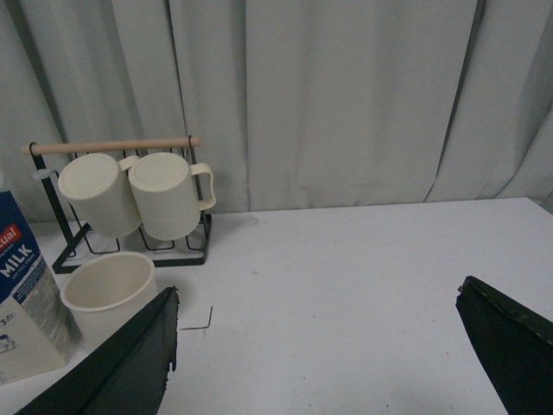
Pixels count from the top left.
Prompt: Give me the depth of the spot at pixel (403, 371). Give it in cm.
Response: Looks like 36.7 centimetres.

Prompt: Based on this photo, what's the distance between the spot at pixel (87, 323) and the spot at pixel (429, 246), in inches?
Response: It comes to 19.4 inches.

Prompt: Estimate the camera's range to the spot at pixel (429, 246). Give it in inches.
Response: I'd say 22.1 inches.

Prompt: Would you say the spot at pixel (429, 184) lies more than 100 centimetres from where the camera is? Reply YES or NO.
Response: NO

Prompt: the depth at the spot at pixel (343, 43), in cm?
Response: Its depth is about 48.7 centimetres.

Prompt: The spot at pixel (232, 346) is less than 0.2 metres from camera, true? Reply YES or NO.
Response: NO

